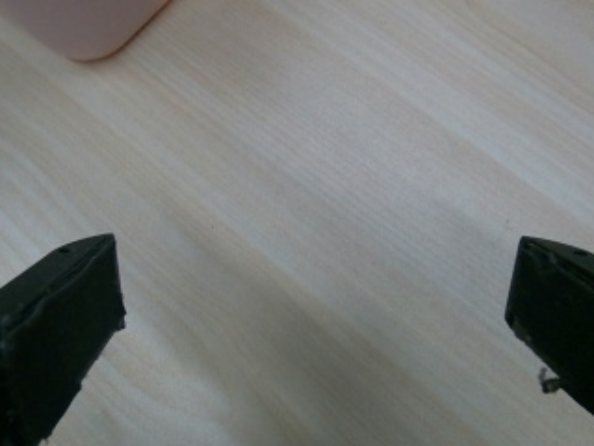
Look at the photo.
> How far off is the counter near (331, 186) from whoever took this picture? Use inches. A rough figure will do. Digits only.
6
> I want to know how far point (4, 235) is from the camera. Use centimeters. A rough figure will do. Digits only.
14
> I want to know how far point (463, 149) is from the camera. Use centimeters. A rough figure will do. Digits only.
15
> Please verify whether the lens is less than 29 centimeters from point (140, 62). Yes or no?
yes
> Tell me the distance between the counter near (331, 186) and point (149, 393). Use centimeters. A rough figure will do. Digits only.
9
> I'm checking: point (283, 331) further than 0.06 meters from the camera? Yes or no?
yes
